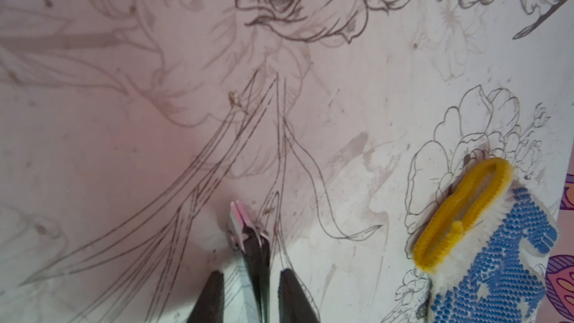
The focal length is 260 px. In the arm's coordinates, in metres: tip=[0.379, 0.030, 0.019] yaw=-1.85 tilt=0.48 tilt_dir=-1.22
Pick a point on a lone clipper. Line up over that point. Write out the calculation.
Lone clipper: at (251, 296)
Going straight down, the gripper lands at: (254, 285)
Gap right in the picture ~ -0.001 m
Gap up in the picture ~ -0.003 m
Picture right, in the arm's axes = (cos(yaw), sin(yaw)) = (cos(-1.85), sin(-1.85)) = (-0.276, -0.961)
Picture up, in the arm's axes = (-sin(yaw), cos(yaw)) = (0.961, -0.276)
Move = gap right * picture right + gap up * picture up = -0.001 * (-0.276, -0.961) + (-0.003) * (0.961, -0.276) = (-0.003, 0.002) m
Goal = tip + move = (0.379, 0.030) + (-0.003, 0.002) = (0.376, 0.032) m
Distance to move = sqrt((-0.003)**2 + 0.002**2) = 0.004 m
Lined up to begin with (within 0.02 m)? 0.004 < 0.02, so yes
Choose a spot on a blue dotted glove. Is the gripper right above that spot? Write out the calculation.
Blue dotted glove: at (489, 272)
Going straight down, the gripper lands at: (254, 285)
Gap right in the picture ~ 0.173 m
Gap up in the picture ~ -0.045 m (measured parallel to the ground, though from here the point appears above the landing spot)
Picture right, in the arm's axes = (cos(yaw), sin(yaw)) = (cos(-1.85), sin(-1.85)) = (-0.276, -0.961)
Picture up, in the arm's axes = (-sin(yaw), cos(yaw)) = (0.961, -0.276)
Move = gap right * picture right + gap up * picture up = 0.173 * (-0.276, -0.961) + (-0.045) * (0.961, -0.276) = (-0.091, -0.154) m
Goal = tip + move = (0.379, 0.030) + (-0.091, -0.154) = (0.288, -0.124) m
Distance to move = sqrt((-0.091)**2 + (-0.154)**2) = 0.179 m
Lined up (within 0.02 m)? 0.179 >= 0.02, so no
